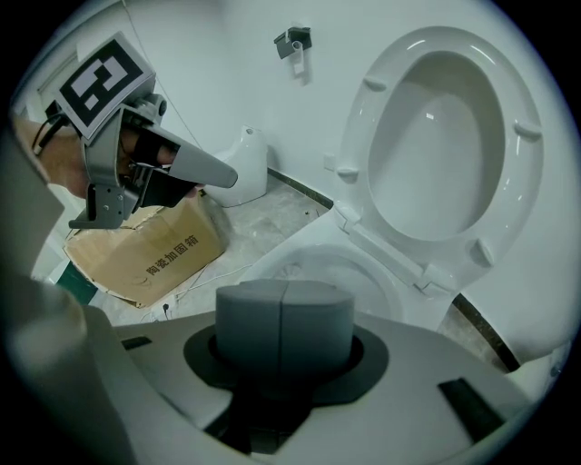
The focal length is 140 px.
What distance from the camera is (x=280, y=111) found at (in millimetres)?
799

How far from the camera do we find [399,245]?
0.725 feet

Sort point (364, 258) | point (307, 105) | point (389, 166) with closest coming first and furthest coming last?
point (389, 166) < point (364, 258) < point (307, 105)

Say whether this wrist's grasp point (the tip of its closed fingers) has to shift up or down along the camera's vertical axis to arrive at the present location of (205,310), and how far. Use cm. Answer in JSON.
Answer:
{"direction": "down", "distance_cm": 35.4}

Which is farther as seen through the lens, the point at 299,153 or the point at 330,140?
the point at 299,153

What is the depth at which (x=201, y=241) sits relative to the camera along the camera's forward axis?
2.236ft

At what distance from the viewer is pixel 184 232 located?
592mm

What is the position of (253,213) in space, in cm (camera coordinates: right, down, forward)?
(-28.4, -14.9, 106.3)

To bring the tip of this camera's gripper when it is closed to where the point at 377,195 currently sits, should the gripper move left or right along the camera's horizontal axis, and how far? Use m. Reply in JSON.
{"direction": "right", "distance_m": 0.178}

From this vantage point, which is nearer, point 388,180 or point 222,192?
point 388,180

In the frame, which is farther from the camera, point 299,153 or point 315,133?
point 299,153

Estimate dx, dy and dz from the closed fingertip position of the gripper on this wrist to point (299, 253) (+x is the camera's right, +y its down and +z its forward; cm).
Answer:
(3.0, -0.3, 21.0)

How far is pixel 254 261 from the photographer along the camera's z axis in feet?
2.518

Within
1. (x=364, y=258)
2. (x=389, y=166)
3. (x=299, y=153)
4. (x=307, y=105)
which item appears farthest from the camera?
(x=299, y=153)

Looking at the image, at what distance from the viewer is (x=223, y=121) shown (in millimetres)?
1133

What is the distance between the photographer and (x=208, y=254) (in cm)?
74.6

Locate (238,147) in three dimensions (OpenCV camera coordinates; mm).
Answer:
(-365, -609, 853)

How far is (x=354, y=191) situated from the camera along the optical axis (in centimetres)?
27.5

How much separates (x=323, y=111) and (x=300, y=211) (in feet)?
2.150

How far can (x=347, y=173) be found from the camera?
262 mm

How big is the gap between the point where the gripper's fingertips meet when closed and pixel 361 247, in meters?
0.248

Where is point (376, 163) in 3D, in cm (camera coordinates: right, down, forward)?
(16.5, -13.1, 21.8)

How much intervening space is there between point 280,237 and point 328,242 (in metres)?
0.563

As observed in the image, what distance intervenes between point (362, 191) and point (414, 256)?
164mm

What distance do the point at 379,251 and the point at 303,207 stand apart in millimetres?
820

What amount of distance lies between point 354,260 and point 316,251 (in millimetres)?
94

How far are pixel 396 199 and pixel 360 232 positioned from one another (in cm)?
10.2
